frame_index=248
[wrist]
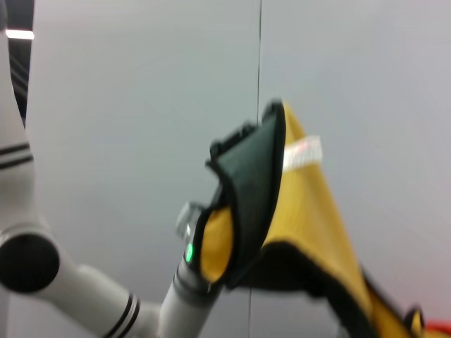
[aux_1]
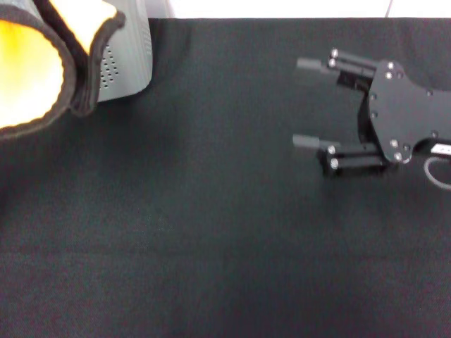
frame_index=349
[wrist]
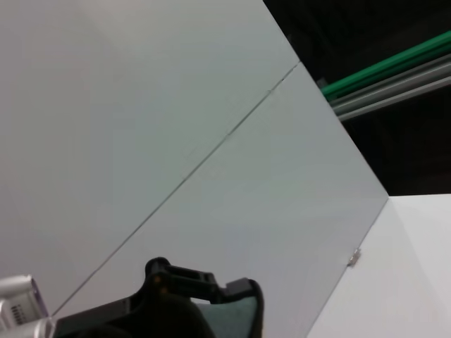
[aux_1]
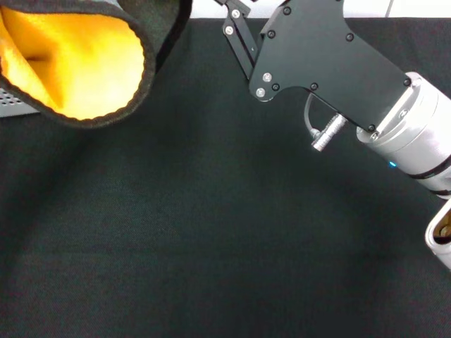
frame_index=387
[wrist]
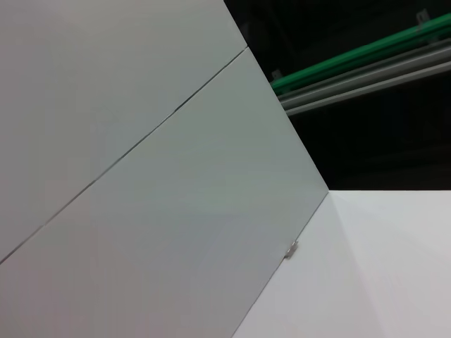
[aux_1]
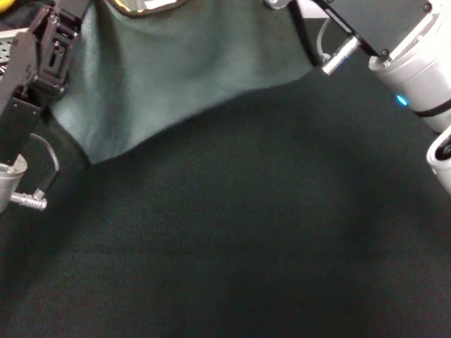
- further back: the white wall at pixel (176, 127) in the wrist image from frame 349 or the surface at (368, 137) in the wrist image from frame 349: The surface at (368, 137) in the wrist image from frame 349
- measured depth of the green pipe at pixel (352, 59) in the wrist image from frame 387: 2237mm
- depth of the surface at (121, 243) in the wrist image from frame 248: 709mm
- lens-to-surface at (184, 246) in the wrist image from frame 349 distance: 695mm
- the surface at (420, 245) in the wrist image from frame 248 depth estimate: 758mm
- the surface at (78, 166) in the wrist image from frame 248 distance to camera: 713mm
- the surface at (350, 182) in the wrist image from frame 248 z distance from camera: 758mm
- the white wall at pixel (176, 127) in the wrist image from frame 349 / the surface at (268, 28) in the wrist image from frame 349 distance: 308mm
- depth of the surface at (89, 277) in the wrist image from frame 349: 601mm
